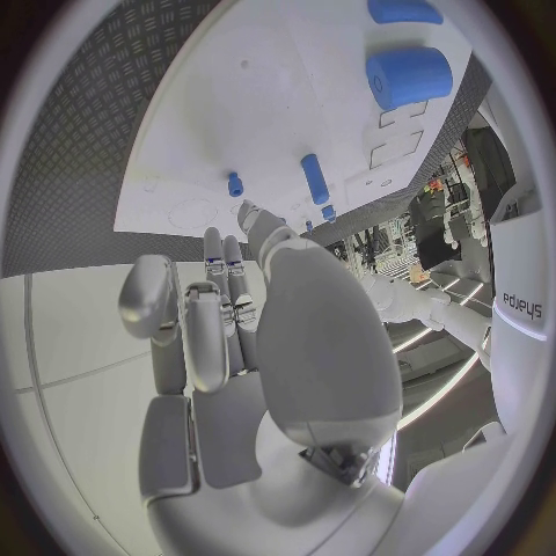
As seen in the photo, which lies farther from the camera: the point at 301,180 or the point at 203,112? Answer in a sentence. In terms of distance to the camera, between the point at 301,180 and the point at 203,112 the larger belongs to the point at 301,180.
As seen in the photo, which lies farther from the camera: the point at 283,207 or the point at 356,170? Answer in a sentence. In terms of distance to the camera, between the point at 283,207 and the point at 356,170 the larger belongs to the point at 283,207.
As seen in the photo, which lies farther from the camera: the point at 302,218 or the point at 226,222? Answer in a sentence. In terms of distance to the camera, between the point at 302,218 and the point at 226,222 the larger belongs to the point at 302,218.
From the viewpoint of this shot, is the point at 386,249 under 300 centimeters away? True or false? true
Q: distance between the point at 301,180 and the point at 283,207? Answer in a sentence. The distance separating the point at 301,180 and the point at 283,207 is roughly 6.6 centimeters.
